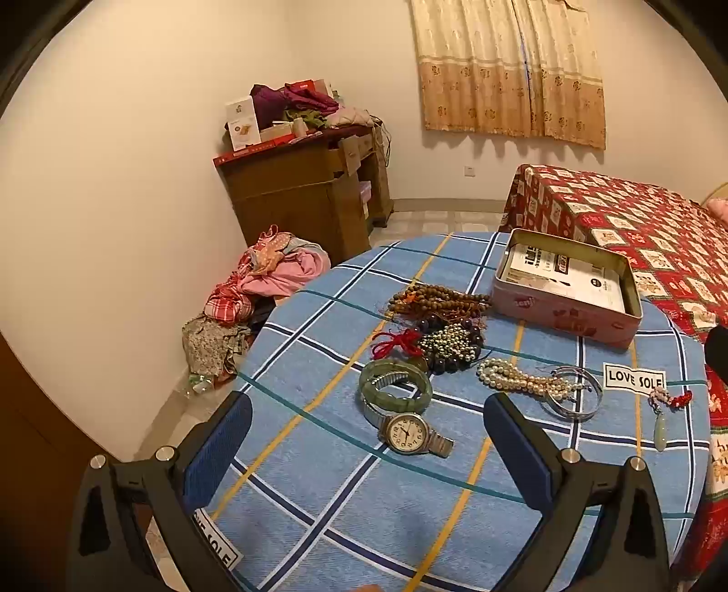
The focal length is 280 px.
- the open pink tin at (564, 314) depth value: 10 in
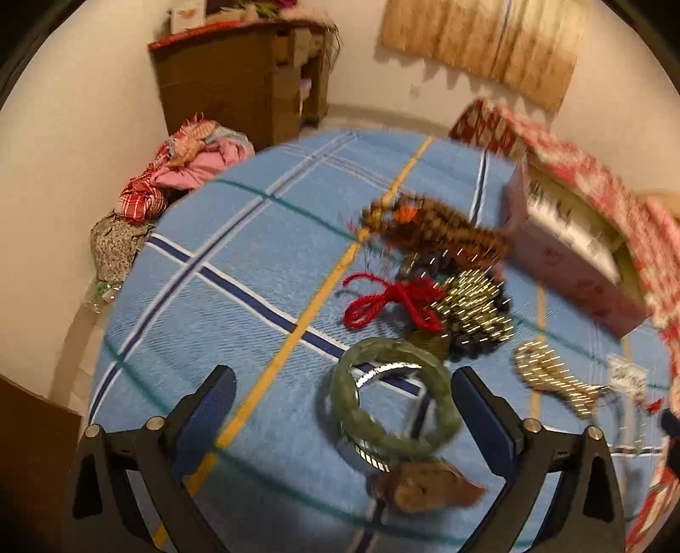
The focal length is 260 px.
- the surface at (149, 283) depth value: 5 in
